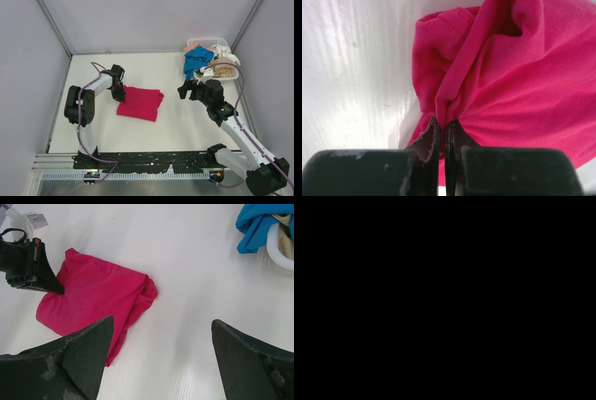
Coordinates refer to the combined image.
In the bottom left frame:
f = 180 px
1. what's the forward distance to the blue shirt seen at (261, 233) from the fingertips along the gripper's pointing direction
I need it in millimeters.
160 mm
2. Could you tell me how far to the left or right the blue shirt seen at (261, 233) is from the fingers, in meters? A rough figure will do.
Right 0.14 m
